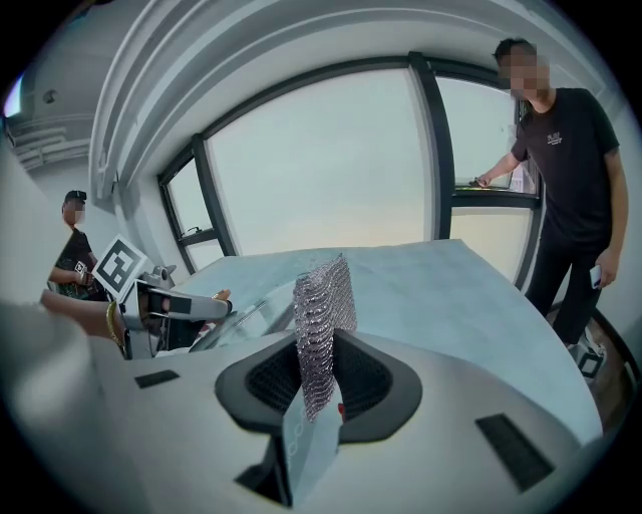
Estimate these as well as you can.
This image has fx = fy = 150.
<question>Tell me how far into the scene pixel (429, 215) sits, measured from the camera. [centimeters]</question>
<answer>Around 81.5 centimeters.</answer>
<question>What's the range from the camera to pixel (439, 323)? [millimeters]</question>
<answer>Around 231 millimeters.</answer>
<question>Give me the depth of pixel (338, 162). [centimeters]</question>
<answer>Around 85.0 centimeters.</answer>
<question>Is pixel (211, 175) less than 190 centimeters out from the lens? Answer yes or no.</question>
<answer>Yes.</answer>
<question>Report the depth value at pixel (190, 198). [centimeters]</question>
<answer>Around 127.5 centimeters.</answer>
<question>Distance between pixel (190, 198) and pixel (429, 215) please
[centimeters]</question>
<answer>Around 216.3 centimeters.</answer>
